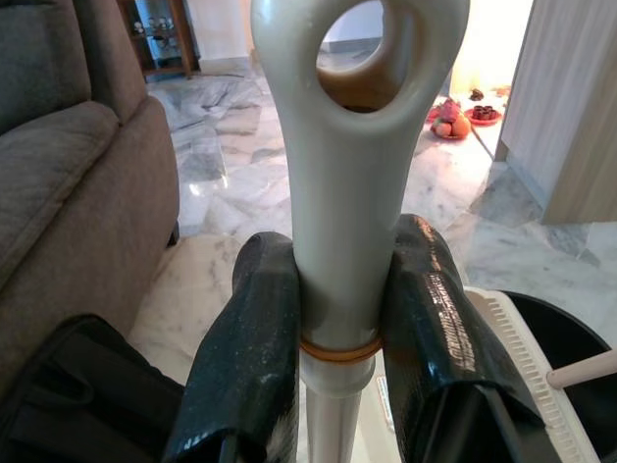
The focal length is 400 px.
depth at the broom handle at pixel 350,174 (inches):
2.5
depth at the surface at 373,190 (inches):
2.6
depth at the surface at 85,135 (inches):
32.2
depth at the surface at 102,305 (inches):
31.5
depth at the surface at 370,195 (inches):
2.6
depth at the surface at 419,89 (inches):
2.4
